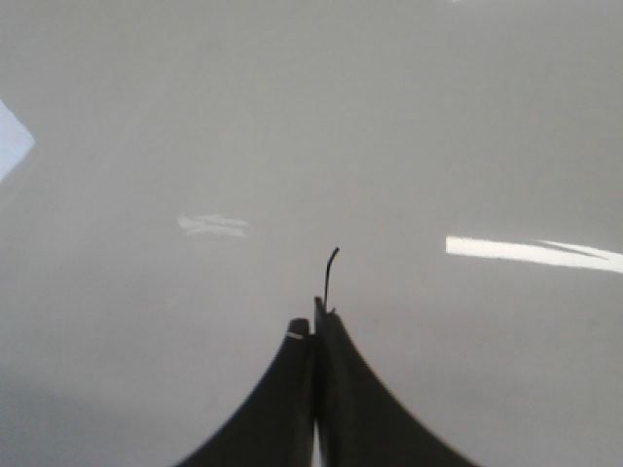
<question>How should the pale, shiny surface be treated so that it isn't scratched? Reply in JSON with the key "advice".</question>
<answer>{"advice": "Touch it only lightly and avoid dragging hard or sharp parts across it."}</answer>
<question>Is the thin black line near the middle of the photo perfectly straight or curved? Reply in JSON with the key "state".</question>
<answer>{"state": "curved"}</answer>
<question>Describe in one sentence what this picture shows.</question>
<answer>A blurry dark pointed shape rises from the bottom edge in front of a pale, shiny surface with a short thin black line and some bright white reflections.</answer>
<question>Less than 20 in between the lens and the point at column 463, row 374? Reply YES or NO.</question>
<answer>YES</answer>
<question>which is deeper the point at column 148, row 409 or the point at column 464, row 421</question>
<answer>The point at column 148, row 409</answer>
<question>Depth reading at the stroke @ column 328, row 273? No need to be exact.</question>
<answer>17 in</answer>
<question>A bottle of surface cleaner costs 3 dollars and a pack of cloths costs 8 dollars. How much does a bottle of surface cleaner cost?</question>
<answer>A bottle of surface cleaner costs 3 dollars.</answer>
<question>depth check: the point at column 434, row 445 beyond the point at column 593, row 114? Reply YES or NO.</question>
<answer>NO</answer>
